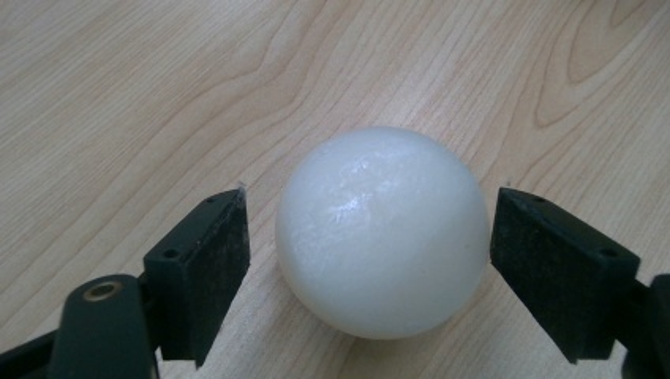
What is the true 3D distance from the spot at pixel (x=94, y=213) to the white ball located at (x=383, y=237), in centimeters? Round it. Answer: The distance is about 12 centimeters.
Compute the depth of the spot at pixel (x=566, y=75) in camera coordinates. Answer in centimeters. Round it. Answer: It's 15 centimeters away.
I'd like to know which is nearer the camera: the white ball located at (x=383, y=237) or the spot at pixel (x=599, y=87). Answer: The nearer one is the white ball located at (x=383, y=237).
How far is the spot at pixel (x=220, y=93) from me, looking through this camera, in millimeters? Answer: Roughly 154 millimeters from the viewpoint.
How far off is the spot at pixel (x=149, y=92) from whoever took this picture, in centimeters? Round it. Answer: Depth: 16 centimeters.
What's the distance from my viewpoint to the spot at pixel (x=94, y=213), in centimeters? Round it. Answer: It's roughly 14 centimeters from the lens.
